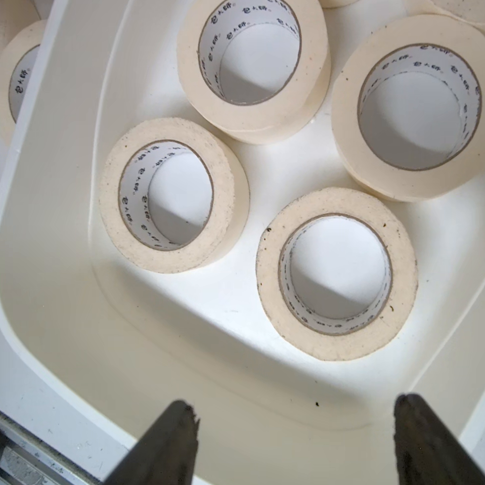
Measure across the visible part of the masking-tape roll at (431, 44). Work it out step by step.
Actual size ≈ 11.4 cm
Edges: (383, 27), (457, 186)
Size in the image = √((457 − 383)² + (186 − 27)²) = 175 px
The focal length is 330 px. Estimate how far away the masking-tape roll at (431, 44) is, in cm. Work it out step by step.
Depth = focal length × actual size ÷ size in the image = 330 × 11.4 ÷ 175 = 21.5 cm
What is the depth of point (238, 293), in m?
0.285
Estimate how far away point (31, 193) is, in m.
0.250
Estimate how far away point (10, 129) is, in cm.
30.3
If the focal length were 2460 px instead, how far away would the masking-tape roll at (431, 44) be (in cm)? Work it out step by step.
Depth = focal length × actual size ÷ size in the image = 2460 × 11.4 ÷ 175 = 160.3 cm
